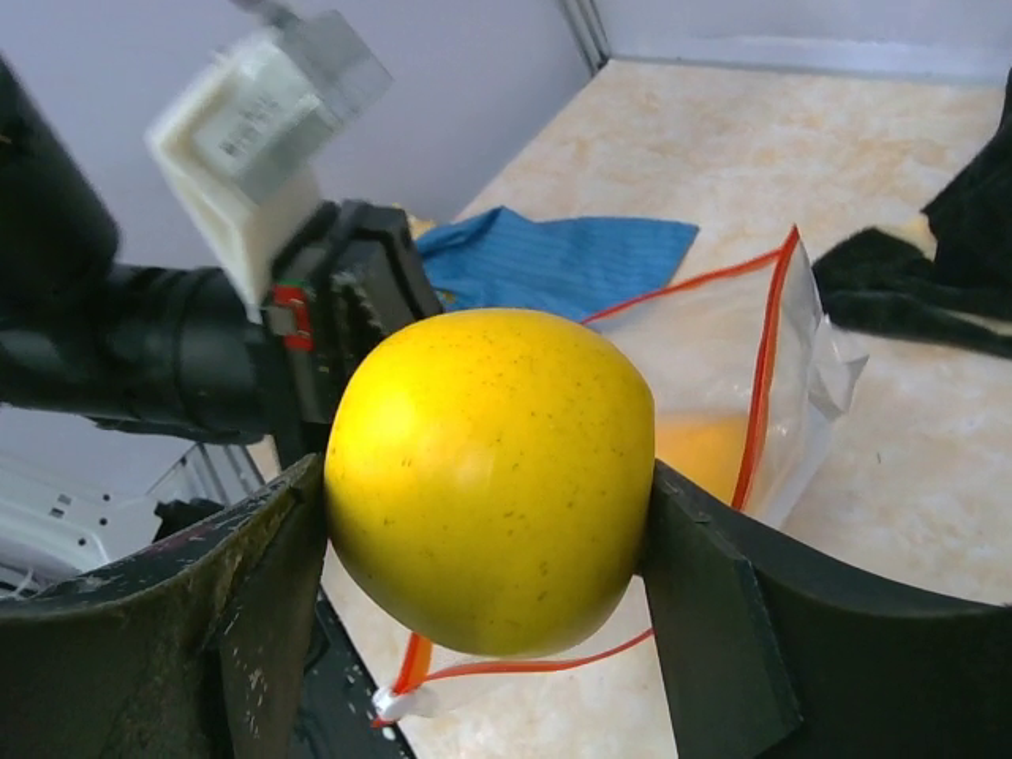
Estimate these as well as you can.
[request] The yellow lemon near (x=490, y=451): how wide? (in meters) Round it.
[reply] approx. 0.06 m
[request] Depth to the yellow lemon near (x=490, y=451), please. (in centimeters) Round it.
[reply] approx. 11 cm
